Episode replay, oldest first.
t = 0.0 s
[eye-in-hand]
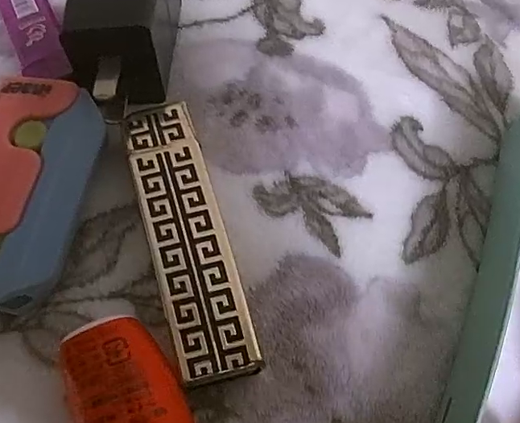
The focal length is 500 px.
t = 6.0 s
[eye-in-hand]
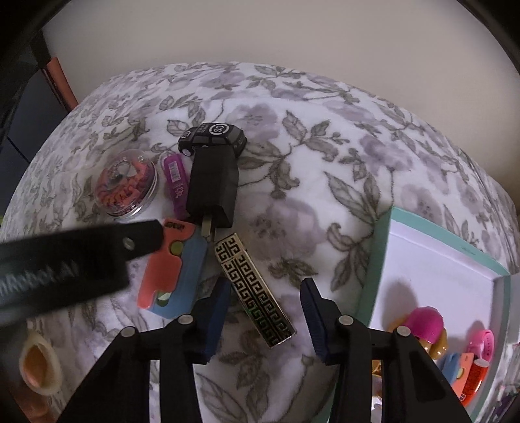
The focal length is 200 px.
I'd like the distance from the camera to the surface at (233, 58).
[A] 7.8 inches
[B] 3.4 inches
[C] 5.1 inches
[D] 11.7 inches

D

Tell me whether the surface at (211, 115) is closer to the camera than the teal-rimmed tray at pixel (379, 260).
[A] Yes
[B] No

B

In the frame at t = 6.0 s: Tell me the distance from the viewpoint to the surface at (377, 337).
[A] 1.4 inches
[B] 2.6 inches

B

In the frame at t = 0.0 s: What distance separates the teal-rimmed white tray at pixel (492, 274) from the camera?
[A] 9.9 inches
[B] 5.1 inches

B

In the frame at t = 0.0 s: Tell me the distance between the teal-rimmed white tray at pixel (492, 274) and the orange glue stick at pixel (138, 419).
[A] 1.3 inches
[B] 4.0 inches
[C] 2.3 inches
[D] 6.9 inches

B

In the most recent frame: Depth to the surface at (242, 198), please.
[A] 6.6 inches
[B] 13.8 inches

A

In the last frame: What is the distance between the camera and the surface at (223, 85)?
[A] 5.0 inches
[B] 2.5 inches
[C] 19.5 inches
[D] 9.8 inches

D

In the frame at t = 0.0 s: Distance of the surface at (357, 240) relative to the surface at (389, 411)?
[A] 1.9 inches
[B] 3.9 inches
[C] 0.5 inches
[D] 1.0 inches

A

